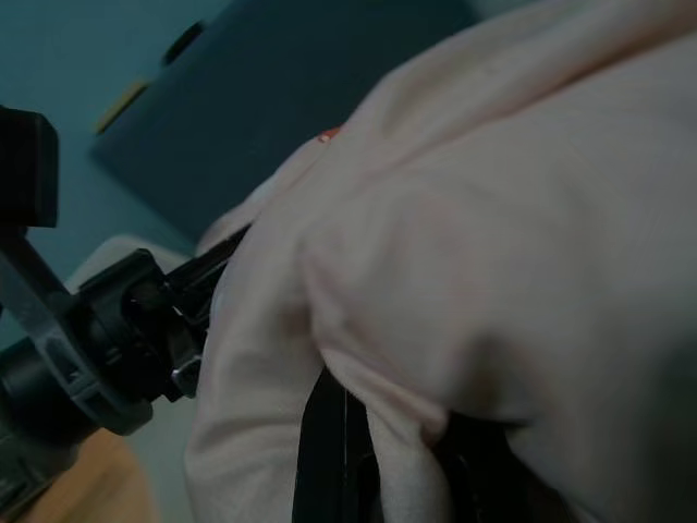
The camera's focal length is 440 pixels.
<question>The point at 21,351 and the point at 502,124: which one is nearer to the camera?
1: the point at 21,351
2: the point at 502,124</question>
<answer>2</answer>
<question>How far does the point at 364,177 lie from the point of view of this shot?
1: 5.8 cm
2: 8.5 cm</question>
<answer>2</answer>
<question>what is distance of the point at 12,178 to the camera
1: 13.1 cm
2: 6.0 cm</question>
<answer>1</answer>
<question>Give me the range from the camera to the point at 428,68.
1: 5.0 cm
2: 9.2 cm
3: 2.8 cm
4: 1.5 cm</question>
<answer>2</answer>
<question>From the camera, how far is the point at 119,351?
1: 49.0 cm
2: 25.7 cm
3: 13.5 cm</question>
<answer>3</answer>
